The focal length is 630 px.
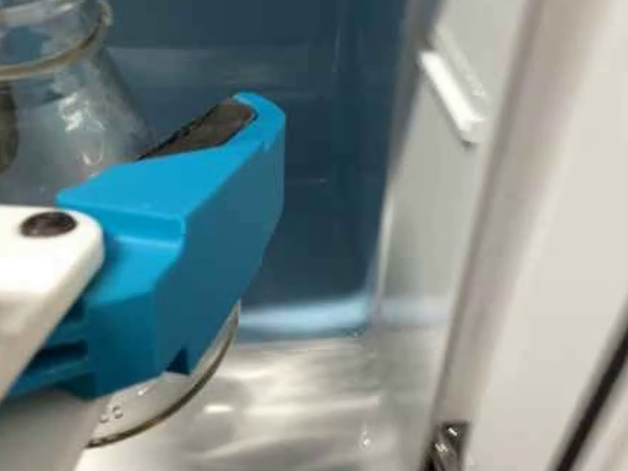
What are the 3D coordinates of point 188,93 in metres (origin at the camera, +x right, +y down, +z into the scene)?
(-0.070, -0.080, 0.357)

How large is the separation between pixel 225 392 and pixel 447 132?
166 millimetres

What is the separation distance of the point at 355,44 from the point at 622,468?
0.225m

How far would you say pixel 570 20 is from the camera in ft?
0.396

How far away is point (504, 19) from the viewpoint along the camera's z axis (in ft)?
0.427

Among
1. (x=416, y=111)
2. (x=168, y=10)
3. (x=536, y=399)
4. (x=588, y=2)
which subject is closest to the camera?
(x=588, y=2)

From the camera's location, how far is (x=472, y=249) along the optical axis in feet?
0.527

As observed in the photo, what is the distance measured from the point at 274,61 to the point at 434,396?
8.51 inches

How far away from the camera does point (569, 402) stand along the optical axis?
0.513ft

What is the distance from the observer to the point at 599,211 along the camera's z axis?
5.09 inches

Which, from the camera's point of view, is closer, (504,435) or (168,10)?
(504,435)

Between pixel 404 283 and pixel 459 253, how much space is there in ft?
0.228

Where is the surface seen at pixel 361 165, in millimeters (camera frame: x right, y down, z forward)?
(23, -35, 311)

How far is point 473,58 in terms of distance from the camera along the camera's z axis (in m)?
0.149

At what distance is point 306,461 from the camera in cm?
25.7

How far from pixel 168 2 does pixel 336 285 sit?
6.59 inches

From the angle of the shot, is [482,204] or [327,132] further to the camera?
[327,132]

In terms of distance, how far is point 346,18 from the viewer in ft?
1.063

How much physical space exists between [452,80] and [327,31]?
187mm

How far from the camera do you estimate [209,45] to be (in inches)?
13.35

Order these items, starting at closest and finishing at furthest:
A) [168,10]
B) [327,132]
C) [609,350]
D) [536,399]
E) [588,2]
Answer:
1. [588,2]
2. [609,350]
3. [536,399]
4. [168,10]
5. [327,132]

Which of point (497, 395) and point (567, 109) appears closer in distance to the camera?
point (567, 109)

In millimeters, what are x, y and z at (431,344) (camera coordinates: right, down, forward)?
(37, 35, 199)
